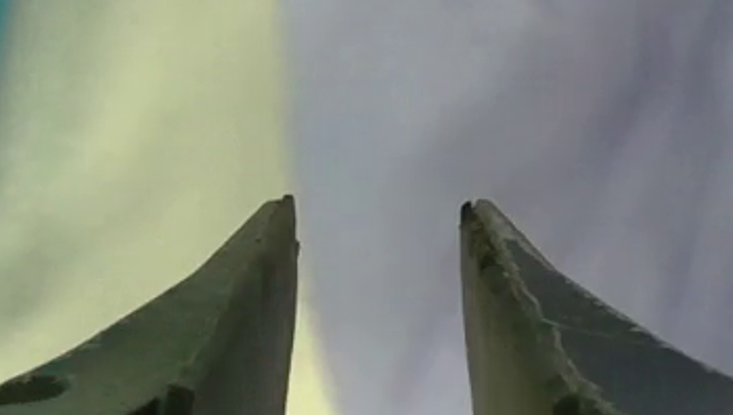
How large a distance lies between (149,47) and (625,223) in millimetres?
149

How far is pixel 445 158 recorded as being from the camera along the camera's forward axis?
0.216m

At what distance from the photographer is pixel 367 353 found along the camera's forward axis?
0.265 metres

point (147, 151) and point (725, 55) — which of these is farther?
point (147, 151)

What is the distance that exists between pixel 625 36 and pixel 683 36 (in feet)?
0.126

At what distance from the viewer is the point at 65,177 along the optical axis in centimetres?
28.2

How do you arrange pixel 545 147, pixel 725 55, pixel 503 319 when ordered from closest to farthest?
pixel 503 319 < pixel 545 147 < pixel 725 55

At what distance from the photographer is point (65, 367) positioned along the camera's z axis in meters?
0.083

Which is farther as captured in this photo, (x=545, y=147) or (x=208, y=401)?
(x=545, y=147)

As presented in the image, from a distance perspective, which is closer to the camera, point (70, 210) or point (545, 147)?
point (545, 147)

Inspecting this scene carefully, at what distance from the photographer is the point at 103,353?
88mm

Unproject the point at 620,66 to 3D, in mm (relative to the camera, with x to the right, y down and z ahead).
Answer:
(62, -35, 217)

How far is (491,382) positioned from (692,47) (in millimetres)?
173

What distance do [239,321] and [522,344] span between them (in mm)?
29

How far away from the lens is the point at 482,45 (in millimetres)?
198

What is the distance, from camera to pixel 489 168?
21.5 centimetres

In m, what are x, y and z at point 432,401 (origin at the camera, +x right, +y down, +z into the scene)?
(0.019, 0.056, 0.270)

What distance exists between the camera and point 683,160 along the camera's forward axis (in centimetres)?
24.9

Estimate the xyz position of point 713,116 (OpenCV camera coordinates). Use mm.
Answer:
(97, -26, 251)

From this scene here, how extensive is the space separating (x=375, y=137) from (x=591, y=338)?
0.136m

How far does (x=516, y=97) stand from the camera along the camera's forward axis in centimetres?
20.4

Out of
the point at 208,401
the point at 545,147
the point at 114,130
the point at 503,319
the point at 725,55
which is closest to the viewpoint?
the point at 208,401
